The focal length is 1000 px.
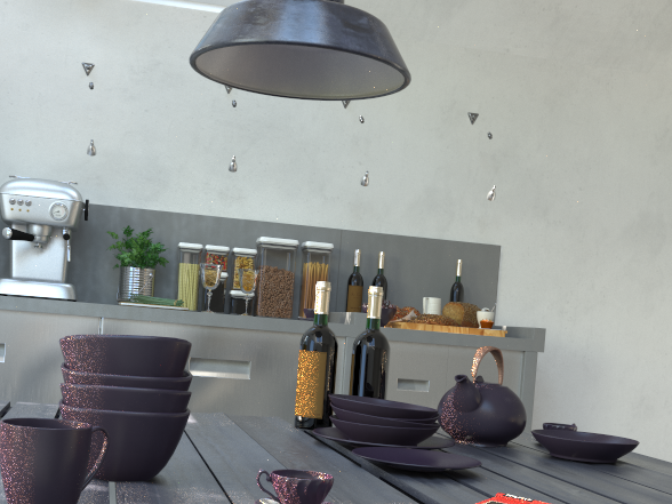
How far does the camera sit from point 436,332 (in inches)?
160

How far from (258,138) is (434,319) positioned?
1.13 metres

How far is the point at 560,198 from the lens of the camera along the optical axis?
4.83 meters

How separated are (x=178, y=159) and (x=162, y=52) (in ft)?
1.51

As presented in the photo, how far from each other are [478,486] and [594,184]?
3.46 meters

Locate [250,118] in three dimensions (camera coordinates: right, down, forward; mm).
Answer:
(-370, -583, 4518)

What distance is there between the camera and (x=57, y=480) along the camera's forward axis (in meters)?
1.06

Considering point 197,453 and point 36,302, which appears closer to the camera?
point 197,453

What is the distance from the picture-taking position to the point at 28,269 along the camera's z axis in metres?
4.04

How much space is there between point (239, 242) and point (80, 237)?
0.69 meters

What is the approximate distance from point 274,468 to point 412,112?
324cm

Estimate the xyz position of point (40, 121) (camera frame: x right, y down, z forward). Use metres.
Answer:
(-1.25, -0.55, 4.31)

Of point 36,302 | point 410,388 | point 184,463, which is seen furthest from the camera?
point 410,388

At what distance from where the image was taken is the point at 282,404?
3.93m

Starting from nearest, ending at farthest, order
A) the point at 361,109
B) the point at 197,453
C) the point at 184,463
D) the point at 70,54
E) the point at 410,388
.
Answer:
1. the point at 184,463
2. the point at 197,453
3. the point at 410,388
4. the point at 70,54
5. the point at 361,109

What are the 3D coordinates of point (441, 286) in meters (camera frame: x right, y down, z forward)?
(0.49, 0.16, 4.67)

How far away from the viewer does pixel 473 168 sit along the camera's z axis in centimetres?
474

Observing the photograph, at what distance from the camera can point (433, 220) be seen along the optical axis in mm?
4687

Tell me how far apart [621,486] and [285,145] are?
117 inches

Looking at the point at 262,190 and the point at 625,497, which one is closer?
the point at 625,497

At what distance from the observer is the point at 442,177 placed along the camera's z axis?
471cm

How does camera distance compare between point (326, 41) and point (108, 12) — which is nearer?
point (326, 41)

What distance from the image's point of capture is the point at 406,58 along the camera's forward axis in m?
4.69
